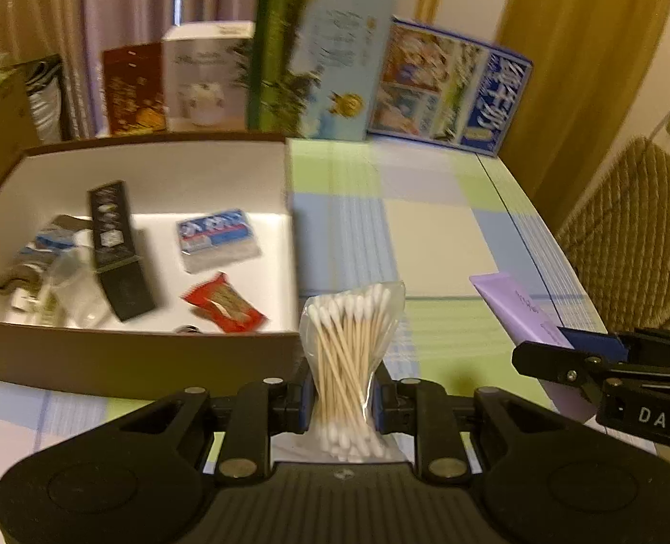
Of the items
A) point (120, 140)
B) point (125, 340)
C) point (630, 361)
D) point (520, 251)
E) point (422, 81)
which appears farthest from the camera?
point (422, 81)

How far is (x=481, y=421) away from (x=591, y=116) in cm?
99.2

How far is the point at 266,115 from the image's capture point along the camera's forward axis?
53.6 centimetres

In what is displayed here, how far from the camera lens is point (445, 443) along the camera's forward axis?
6.7 centimetres

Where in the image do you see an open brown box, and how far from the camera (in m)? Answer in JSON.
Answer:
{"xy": [127, 358], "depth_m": 0.207}

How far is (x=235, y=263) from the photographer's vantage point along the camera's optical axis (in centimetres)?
38.4

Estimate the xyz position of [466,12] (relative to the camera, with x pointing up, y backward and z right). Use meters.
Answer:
(0.623, -0.642, 0.307)

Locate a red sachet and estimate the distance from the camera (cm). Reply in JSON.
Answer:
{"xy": [223, 305], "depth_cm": 31.6}

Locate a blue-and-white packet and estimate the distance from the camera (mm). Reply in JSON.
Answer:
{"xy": [218, 238], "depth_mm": 363}

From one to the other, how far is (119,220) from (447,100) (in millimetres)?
561

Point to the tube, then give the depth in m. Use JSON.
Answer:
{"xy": [521, 310], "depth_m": 0.184}

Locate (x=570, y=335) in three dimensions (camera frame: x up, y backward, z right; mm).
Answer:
(-37, -173, 137)

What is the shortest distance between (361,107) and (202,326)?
431 mm

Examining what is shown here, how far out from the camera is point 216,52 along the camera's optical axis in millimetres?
435

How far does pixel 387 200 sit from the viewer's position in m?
0.50

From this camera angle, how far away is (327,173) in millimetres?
525

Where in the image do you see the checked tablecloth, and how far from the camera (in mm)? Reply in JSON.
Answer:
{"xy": [430, 224], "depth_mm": 483}

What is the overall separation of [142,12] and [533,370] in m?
1.61

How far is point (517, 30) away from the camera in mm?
533

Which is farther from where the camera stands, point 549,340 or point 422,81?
point 422,81

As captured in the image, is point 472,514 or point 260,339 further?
point 260,339

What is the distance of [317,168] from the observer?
0.53 meters

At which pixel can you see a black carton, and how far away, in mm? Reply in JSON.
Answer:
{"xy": [117, 248], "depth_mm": 272}
